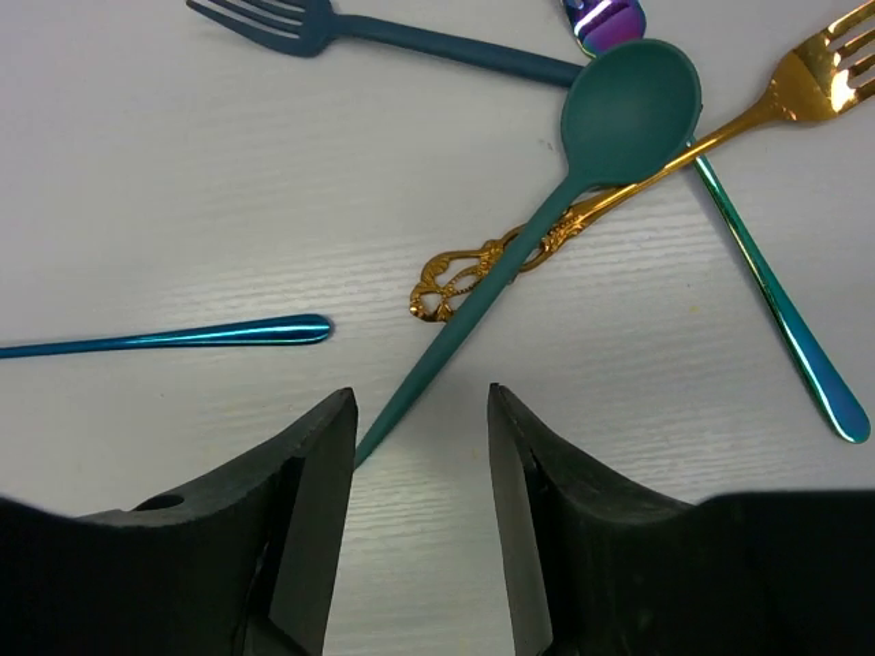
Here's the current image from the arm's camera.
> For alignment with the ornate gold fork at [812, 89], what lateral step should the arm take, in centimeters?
13.0 cm to the right
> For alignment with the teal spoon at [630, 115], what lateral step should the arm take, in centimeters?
7.1 cm to the right
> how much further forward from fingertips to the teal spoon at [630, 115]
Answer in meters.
approximately 0.094 m
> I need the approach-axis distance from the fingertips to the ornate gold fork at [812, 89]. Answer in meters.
approximately 0.095 m
